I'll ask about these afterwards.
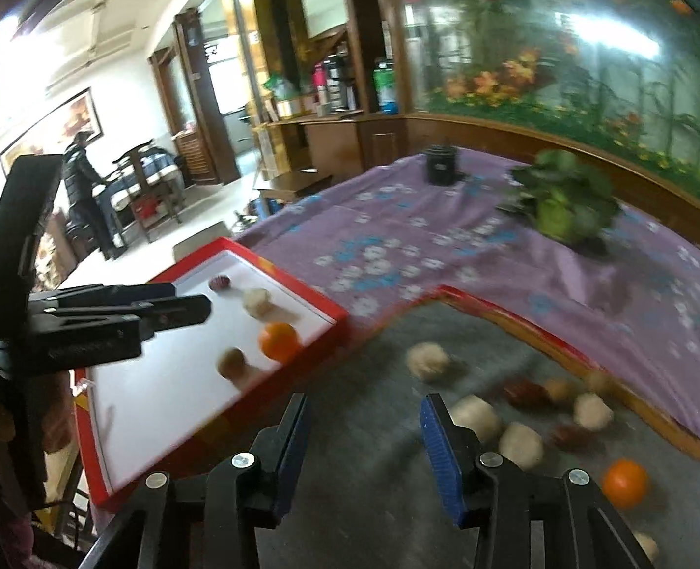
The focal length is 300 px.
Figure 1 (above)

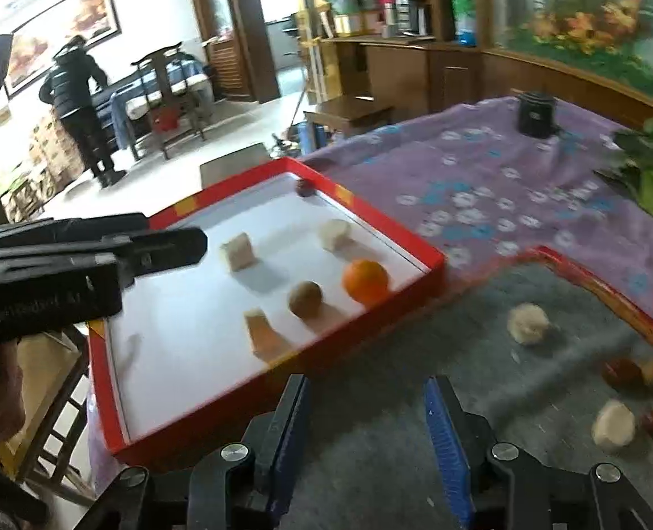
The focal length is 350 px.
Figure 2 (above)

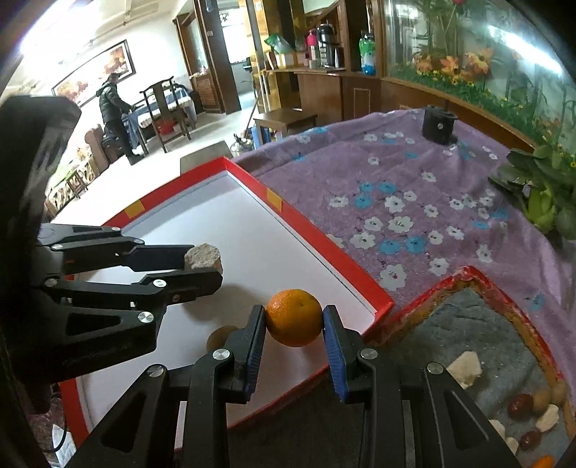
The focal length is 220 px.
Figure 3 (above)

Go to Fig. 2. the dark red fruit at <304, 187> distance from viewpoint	374mm
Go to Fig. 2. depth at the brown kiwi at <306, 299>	242mm
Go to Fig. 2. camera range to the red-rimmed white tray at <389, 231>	292mm
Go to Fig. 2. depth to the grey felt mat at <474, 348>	210mm
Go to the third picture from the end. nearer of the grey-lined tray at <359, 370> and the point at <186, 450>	The point at <186, 450>
